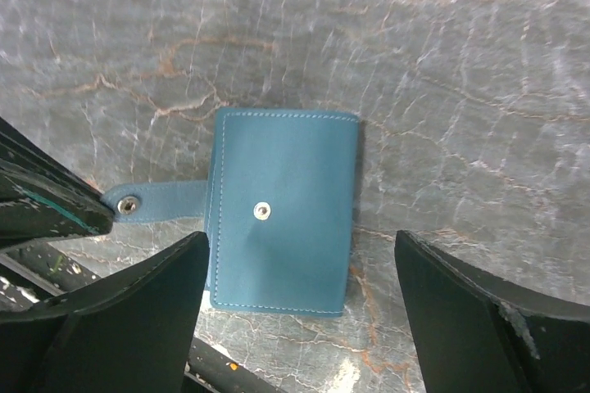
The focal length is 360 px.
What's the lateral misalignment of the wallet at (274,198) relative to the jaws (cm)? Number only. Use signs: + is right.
-1.4
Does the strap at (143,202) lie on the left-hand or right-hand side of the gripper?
left
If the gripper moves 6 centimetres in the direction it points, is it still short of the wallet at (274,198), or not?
no
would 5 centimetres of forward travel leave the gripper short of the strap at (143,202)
no
